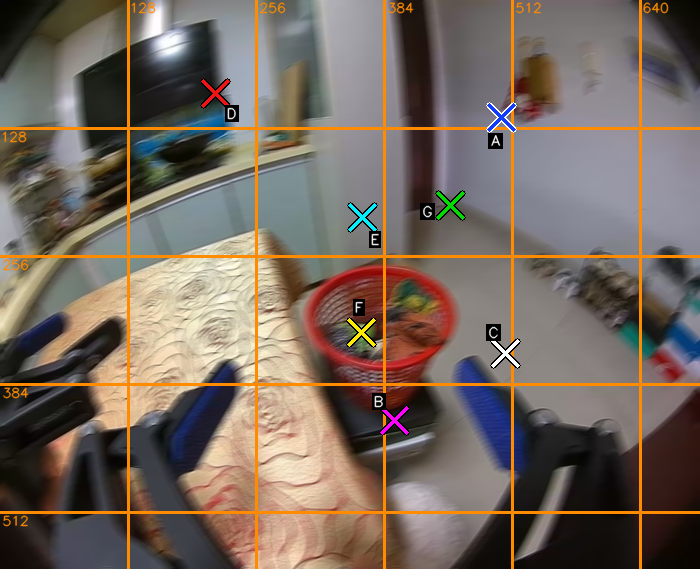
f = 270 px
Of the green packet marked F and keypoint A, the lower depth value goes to the green packet marked F.
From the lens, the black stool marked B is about 16.4 in away.
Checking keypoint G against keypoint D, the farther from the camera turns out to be keypoint G.
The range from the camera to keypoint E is 42.3 in.
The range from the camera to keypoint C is 40.6 in.
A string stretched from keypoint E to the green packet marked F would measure 29.0 in.
